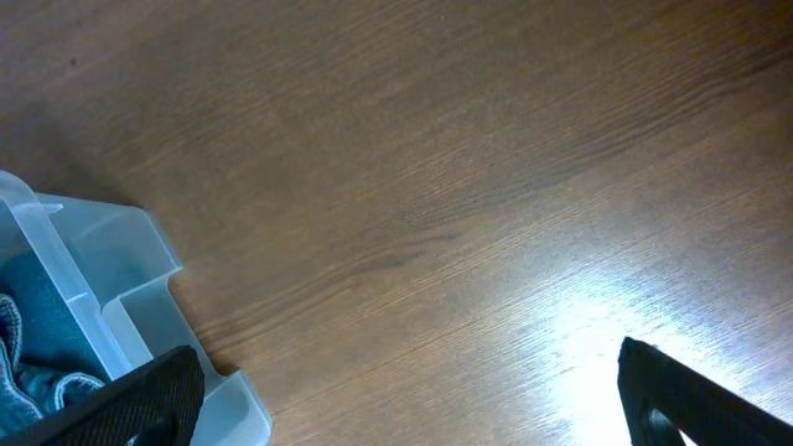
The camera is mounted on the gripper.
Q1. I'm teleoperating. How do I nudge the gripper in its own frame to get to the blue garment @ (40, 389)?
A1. Left 12.2 inches / down 8.1 inches / forward 7.1 inches.

